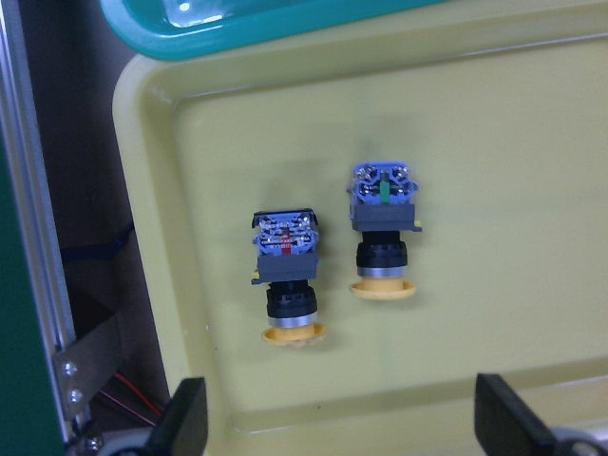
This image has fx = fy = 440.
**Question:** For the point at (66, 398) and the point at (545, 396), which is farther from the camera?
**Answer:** Between the point at (66, 398) and the point at (545, 396), the greater distance from the camera belongs to the point at (545, 396).

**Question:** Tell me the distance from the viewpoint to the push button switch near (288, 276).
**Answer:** The distance between the lens and the push button switch near (288, 276) is 0.242 m.

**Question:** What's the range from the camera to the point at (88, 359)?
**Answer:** The distance between the lens and the point at (88, 359) is 0.236 m.

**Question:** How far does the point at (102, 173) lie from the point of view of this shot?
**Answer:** The point at (102, 173) is at a depth of 0.266 m.

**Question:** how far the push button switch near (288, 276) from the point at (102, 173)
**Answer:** The actual distance between the push button switch near (288, 276) and the point at (102, 173) is close to 0.131 m.

